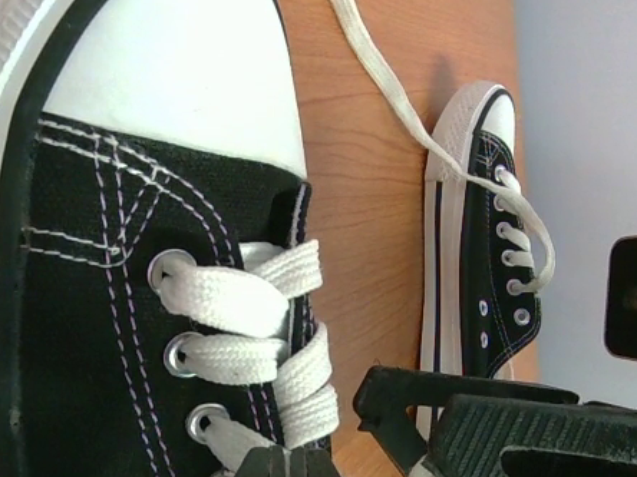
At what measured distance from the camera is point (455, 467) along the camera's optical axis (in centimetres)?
11.8

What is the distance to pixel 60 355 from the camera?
0.09 metres

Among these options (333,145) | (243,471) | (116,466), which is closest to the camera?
(243,471)

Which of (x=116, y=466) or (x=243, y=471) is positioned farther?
(x=116, y=466)

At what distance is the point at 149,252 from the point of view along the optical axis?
10.2cm

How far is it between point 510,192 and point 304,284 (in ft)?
0.79

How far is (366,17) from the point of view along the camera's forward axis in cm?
28.2

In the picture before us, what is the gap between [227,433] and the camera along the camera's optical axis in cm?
11.0

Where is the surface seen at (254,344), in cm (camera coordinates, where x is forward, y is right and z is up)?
(11.0, -1.3, -2.1)

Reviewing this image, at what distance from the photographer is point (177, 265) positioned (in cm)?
9.9

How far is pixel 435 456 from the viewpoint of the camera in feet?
0.39

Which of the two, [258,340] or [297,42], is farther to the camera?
[297,42]

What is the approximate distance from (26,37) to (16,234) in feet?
0.11

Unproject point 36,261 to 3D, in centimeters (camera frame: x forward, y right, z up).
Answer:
(8.8, -4.6, -0.4)

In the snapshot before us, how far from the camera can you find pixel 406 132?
12.56 inches

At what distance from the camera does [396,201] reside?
0.987 feet

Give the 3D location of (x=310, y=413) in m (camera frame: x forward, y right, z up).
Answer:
(0.114, -0.002, -0.036)

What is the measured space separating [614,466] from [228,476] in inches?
3.65

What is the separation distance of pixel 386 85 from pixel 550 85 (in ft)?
1.48

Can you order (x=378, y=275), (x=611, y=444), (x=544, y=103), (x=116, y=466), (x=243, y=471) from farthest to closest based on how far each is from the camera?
1. (x=544, y=103)
2. (x=378, y=275)
3. (x=611, y=444)
4. (x=116, y=466)
5. (x=243, y=471)

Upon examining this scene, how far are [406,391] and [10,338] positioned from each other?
0.381ft

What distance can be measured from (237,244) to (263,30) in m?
0.05

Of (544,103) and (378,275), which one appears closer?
(378,275)
